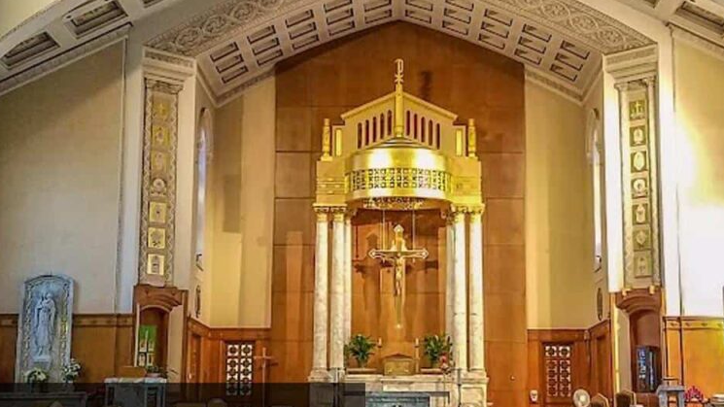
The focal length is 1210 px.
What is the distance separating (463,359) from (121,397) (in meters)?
5.72

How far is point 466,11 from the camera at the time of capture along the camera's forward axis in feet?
62.6

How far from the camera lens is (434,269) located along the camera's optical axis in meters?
20.0

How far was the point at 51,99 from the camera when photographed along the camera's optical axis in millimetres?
17075

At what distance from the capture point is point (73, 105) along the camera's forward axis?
17068 mm

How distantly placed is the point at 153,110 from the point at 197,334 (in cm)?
378

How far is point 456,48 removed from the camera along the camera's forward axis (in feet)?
67.5

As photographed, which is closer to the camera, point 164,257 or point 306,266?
point 164,257

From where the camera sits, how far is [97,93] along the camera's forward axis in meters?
17.1

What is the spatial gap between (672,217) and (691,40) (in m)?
2.50

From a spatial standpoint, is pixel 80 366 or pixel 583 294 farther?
pixel 583 294

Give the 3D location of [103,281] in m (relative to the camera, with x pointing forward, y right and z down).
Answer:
(16.57, -3.50, 1.05)

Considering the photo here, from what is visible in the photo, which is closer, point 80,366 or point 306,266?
point 80,366

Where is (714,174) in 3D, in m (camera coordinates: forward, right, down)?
(16.66, 4.88, -0.40)

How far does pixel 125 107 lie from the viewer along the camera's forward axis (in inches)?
670

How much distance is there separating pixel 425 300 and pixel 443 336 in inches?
32.9

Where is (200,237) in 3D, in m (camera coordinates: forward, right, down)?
(19.17, -2.54, 0.53)

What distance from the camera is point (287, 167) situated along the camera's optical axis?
20.4 metres

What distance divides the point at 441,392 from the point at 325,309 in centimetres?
228

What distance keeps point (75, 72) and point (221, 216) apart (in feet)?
13.3

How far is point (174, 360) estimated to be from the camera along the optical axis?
17.3 meters
